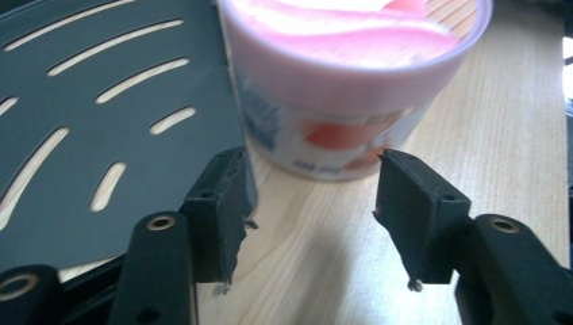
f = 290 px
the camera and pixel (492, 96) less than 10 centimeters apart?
No.

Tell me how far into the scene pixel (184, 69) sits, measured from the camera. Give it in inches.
Somewhere near 6.9 inches.

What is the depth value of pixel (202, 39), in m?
0.189 meters from the camera.

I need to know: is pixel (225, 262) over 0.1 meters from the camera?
No.

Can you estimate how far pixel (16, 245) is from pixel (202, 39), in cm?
Around 14.4 centimeters.

